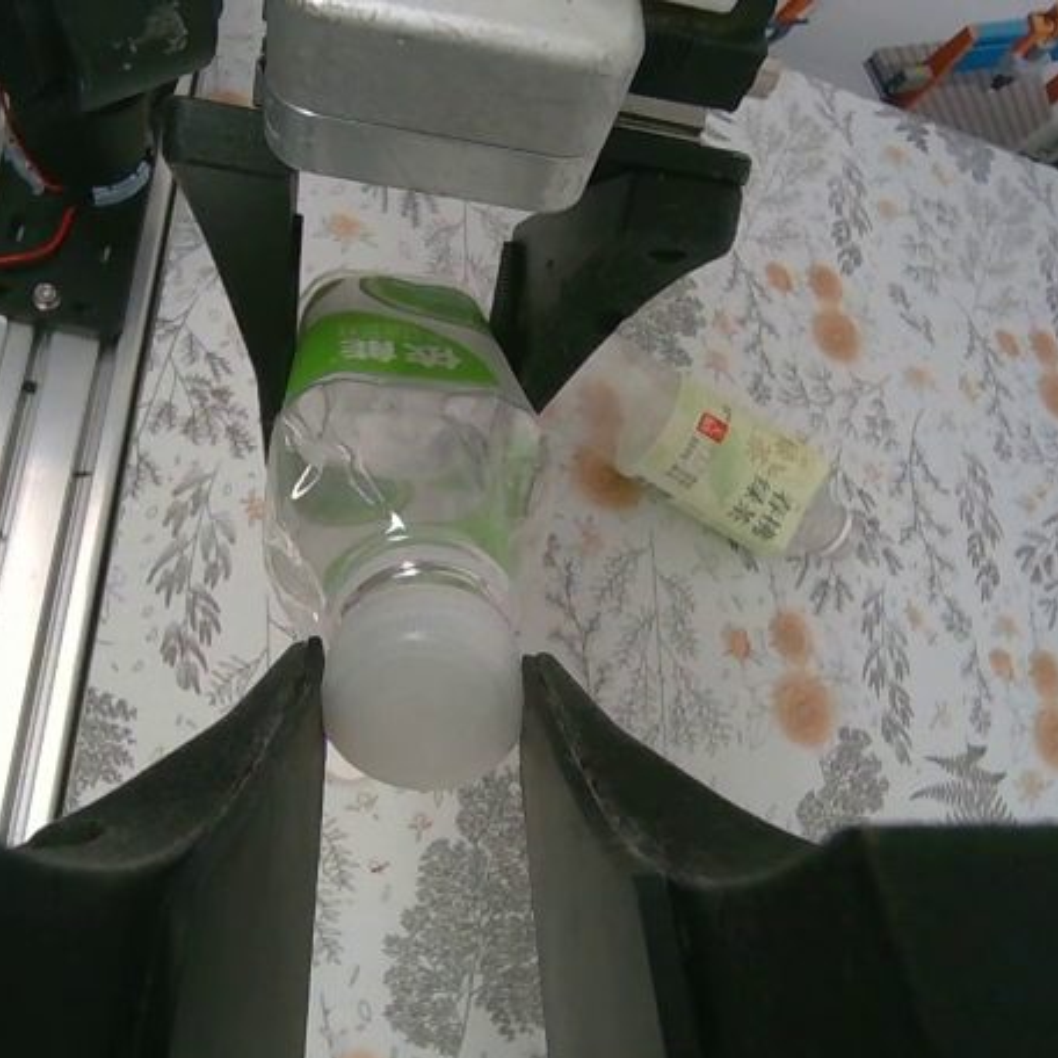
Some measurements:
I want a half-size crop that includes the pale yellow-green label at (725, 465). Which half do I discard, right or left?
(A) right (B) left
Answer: (B) left
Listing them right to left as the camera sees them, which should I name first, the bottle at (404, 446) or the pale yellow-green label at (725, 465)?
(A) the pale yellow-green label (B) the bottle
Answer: (A) the pale yellow-green label
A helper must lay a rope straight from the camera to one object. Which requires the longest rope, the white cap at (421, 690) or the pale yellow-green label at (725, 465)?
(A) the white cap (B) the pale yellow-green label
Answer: (B) the pale yellow-green label
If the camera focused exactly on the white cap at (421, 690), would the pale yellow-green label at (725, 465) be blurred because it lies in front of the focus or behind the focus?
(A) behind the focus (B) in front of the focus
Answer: (A) behind the focus
